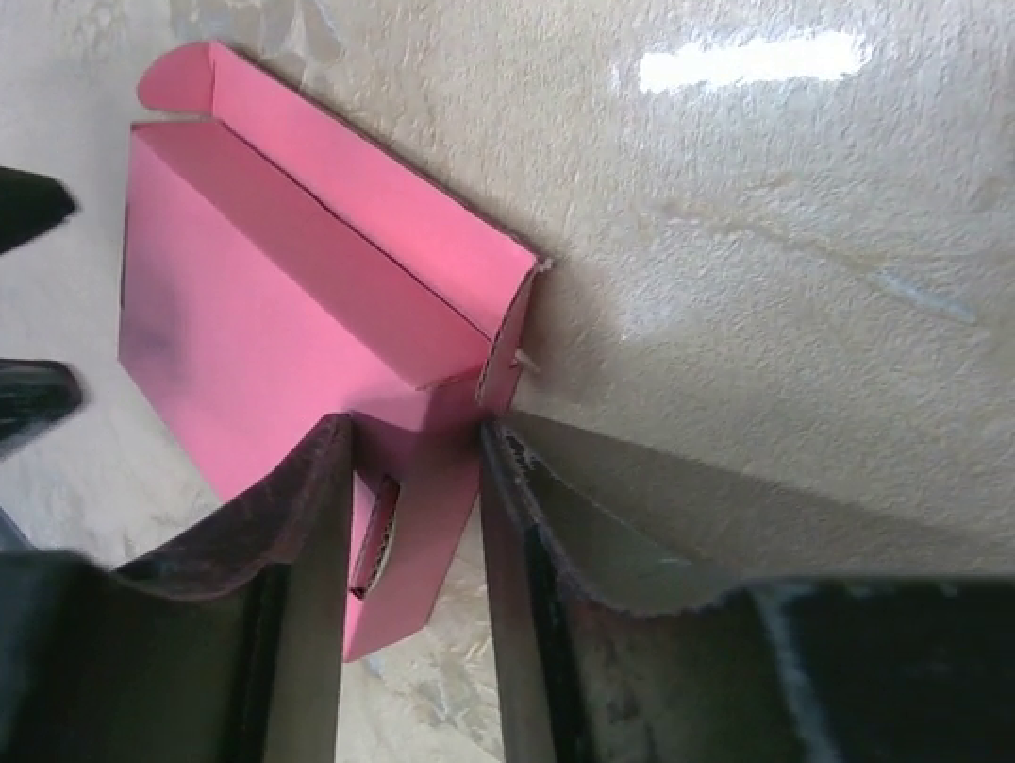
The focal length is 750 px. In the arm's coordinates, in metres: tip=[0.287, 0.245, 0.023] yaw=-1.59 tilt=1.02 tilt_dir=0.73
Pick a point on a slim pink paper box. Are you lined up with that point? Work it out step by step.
Slim pink paper box: at (304, 278)
Spot straight below the gripper: (419, 431)
Gap right in the picture ≈ -0.024 m
Gap up in the picture ≈ 0.029 m
Picture right, in the arm's axes = (cos(yaw), sin(yaw)) = (cos(-1.59), sin(-1.59)) = (-0.019, -1.000)
Picture up, in the arm's axes = (-sin(yaw), cos(yaw)) = (1.000, -0.019)
Move = gap right · picture right + gap up · picture up = -0.024 · (-0.019, -1.000) + 0.029 · (1.000, -0.019) = (0.029, 0.023) m
Goal = tip + move = (0.287, 0.245) + (0.029, 0.023) = (0.316, 0.268) m
Length of the move = √(0.029² + 0.023²) = 0.037 m
Lined up (within 0.02 m)? 0.037 ≥ 0.02, so no
